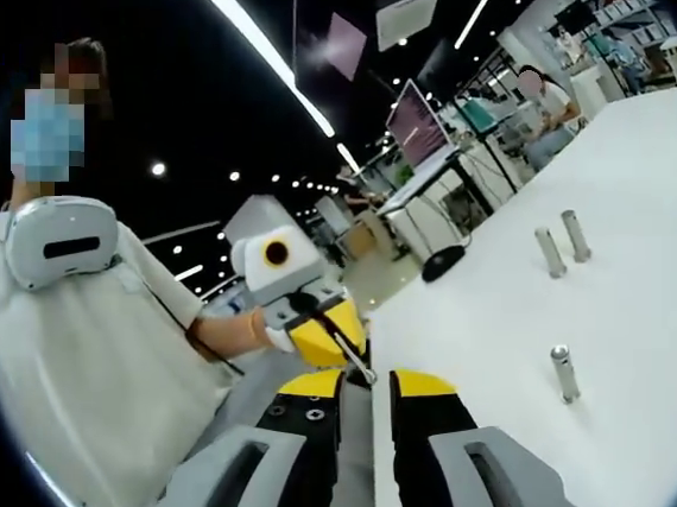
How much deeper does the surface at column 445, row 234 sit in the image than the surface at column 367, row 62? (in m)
1.38 m

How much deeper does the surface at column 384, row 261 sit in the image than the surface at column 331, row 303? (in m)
3.95 m

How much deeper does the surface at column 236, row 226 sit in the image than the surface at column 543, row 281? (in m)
4.24 m

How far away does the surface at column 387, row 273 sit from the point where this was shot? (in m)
3.52 m

